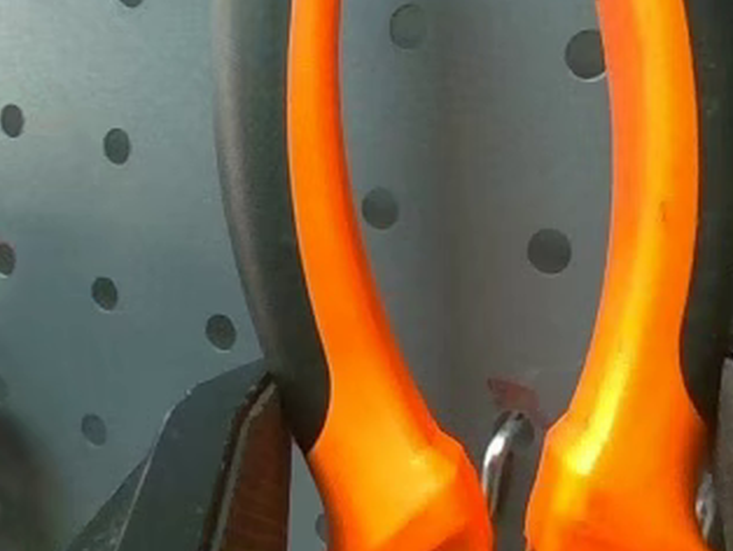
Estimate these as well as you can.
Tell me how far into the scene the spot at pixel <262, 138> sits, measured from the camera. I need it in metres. Its depth is about 0.084 m.
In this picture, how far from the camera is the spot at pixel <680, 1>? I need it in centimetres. Looks like 8.6 cm.
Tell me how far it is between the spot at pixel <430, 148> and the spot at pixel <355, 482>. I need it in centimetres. Somewhere around 5.1 cm.
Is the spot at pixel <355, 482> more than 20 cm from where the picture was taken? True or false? false
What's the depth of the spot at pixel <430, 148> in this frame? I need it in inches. The depth is 4.8 in.
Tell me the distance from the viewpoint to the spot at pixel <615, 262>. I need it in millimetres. 89 mm.
